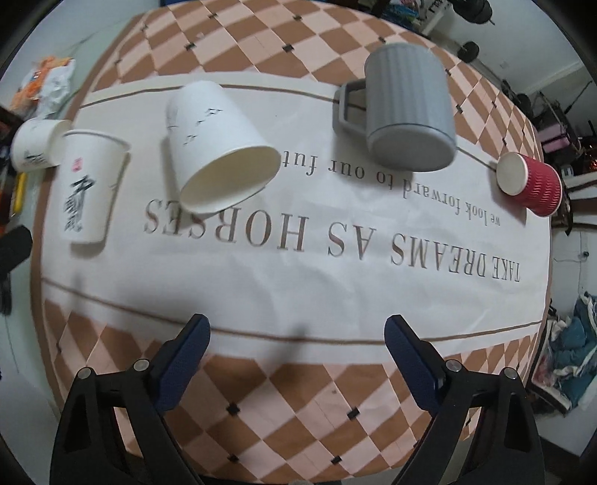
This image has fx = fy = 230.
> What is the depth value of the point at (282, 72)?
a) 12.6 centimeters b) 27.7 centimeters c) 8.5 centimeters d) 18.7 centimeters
d
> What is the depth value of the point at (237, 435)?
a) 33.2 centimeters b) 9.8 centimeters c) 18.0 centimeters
c
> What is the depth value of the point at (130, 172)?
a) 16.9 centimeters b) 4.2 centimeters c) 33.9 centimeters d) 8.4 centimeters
a
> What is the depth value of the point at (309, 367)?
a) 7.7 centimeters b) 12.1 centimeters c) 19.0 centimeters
c
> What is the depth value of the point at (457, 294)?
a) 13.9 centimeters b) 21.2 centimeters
b
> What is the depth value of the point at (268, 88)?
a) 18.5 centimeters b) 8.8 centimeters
a
